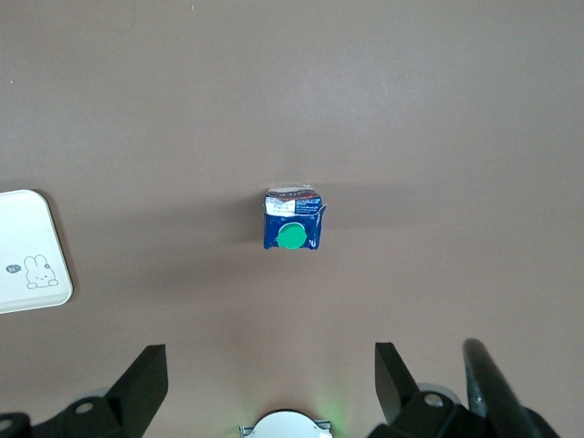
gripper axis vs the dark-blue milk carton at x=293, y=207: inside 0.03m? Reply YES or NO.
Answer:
NO
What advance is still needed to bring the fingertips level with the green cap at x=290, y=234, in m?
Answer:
0.260m
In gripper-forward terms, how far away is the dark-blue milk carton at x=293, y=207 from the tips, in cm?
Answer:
26.1cm
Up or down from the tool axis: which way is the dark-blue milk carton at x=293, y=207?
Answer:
up
